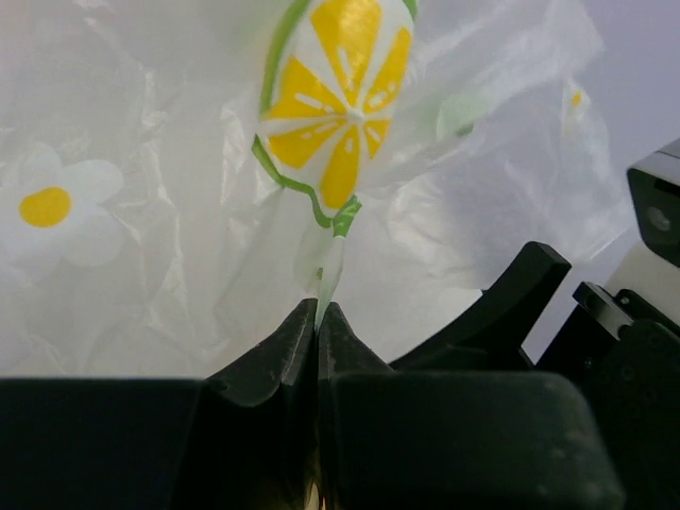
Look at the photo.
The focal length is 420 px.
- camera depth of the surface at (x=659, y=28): 40.8 centimetres
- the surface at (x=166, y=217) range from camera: 25.5 centimetres
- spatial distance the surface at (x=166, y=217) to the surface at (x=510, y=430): 25.5 centimetres
